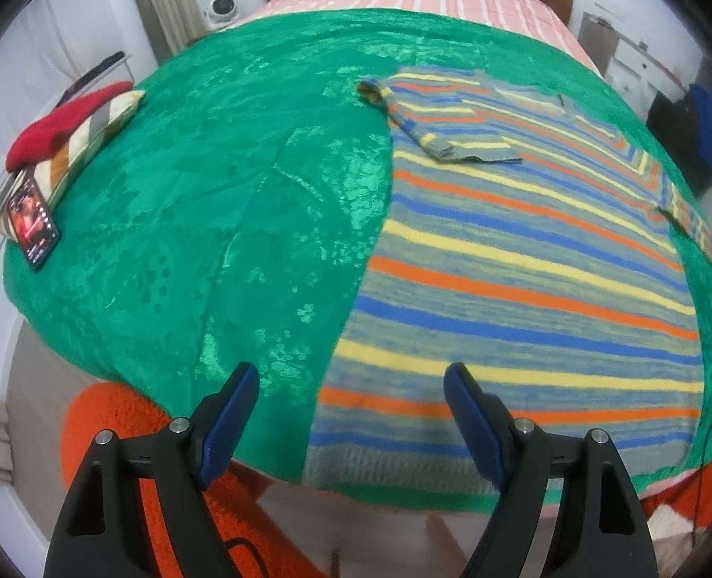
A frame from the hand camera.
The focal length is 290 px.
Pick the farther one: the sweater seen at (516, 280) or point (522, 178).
Point (522, 178).
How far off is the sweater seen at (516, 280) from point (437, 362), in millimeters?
81 mm.
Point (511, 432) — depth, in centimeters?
6.9 cm.
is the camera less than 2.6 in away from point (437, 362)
No.
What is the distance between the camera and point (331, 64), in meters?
0.350 m.
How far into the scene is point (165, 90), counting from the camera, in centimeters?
39.3 cm.
